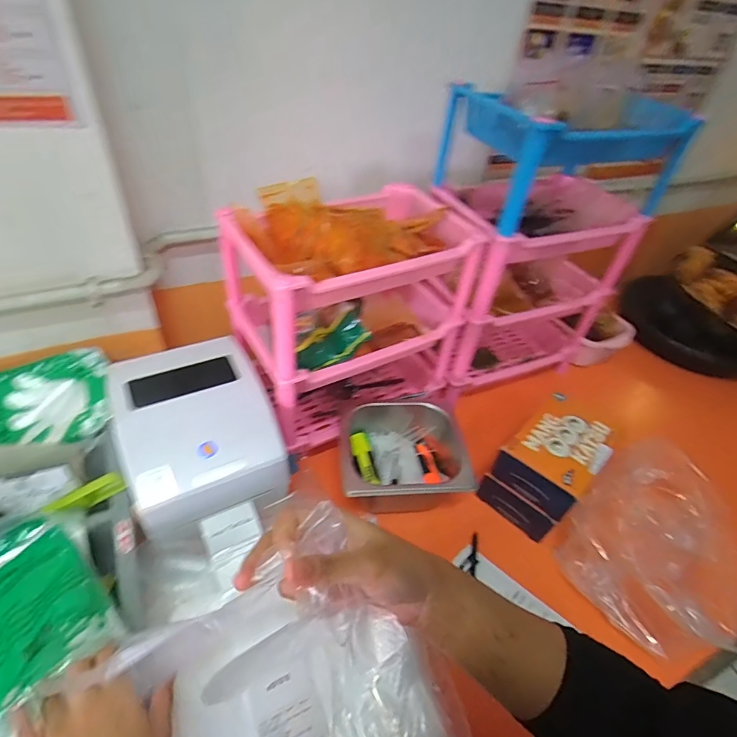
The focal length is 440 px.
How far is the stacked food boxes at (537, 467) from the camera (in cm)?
64.0
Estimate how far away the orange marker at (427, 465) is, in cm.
67.4
